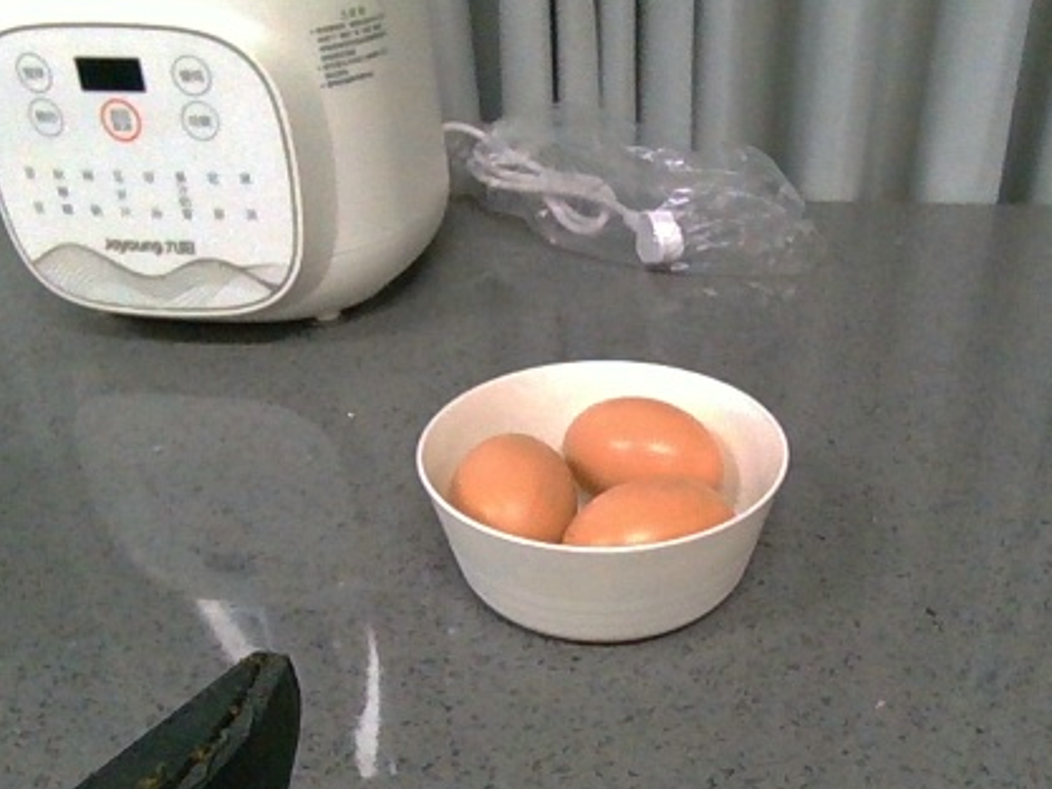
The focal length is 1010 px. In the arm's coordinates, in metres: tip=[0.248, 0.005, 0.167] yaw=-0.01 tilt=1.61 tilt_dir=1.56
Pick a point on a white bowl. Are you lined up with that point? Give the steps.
White bowl: at (566, 593)
Where the gripper would land if lowered straight down: below the picture
Gap right in the picture ~ -0.023 m
Gap up in the picture ~ 0.162 m
Picture right, in the arm's axes = (cos(yaw), sin(yaw)) = (cos(-0.01), sin(-0.01)) = (1.000, -0.010)
Picture up, in the arm's axes = (-sin(yaw), cos(yaw)) = (0.010, 1.000)
Move = gap right * picture right + gap up * picture up = -0.023 * (1.000, -0.010) + 0.162 * (0.010, 1.000) = (-0.021, 0.162) m
Goal = tip + move = (0.248, 0.005) + (-0.021, 0.162) = (0.227, 0.167) m
Distance to move = sqrt((-0.021)**2 + 0.162**2) = 0.163 m
Lined up (within 0.02 m)? 0.163 >= 0.02, so no
